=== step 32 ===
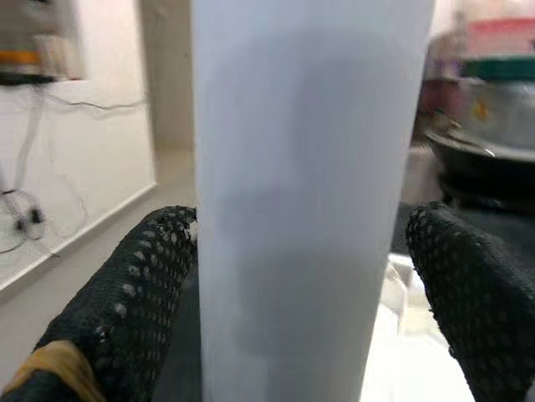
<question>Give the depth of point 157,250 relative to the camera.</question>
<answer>Approx. 7.5 centimeters</answer>
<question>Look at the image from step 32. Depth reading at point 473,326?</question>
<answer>Approx. 6.6 centimeters</answer>
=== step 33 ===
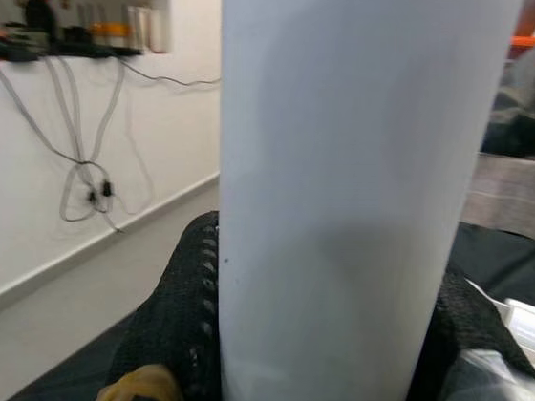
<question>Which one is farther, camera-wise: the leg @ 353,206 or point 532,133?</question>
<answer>Point 532,133</answer>
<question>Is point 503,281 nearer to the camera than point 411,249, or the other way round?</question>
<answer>Point 411,249</answer>
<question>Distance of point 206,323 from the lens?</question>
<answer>Approx. 6.0 centimeters</answer>
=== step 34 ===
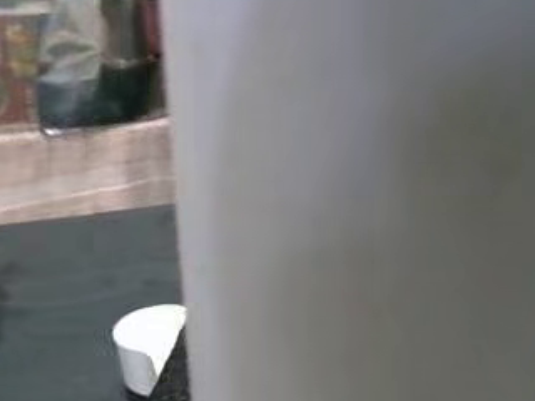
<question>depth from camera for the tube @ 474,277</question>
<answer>Approx. 5.0 centimeters</answer>
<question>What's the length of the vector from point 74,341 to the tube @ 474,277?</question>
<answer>Approx. 44.3 centimeters</answer>
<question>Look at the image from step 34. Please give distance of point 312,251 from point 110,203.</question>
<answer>Approx. 115.9 centimeters</answer>
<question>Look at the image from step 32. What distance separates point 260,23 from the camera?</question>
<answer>Approx. 5.8 centimeters</answer>
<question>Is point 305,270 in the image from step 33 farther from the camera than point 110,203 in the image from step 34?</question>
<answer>Nope</answer>
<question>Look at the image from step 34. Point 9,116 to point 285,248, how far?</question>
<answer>Approx. 115.2 centimeters</answer>
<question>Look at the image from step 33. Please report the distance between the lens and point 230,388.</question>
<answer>Approx. 6.1 centimeters</answer>
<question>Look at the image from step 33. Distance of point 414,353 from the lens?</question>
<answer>Approx. 6.2 centimeters</answer>
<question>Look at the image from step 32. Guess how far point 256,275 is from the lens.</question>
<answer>Approx. 5.9 centimeters</answer>
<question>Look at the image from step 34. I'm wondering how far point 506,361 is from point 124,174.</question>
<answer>Approx. 115.6 centimeters</answer>
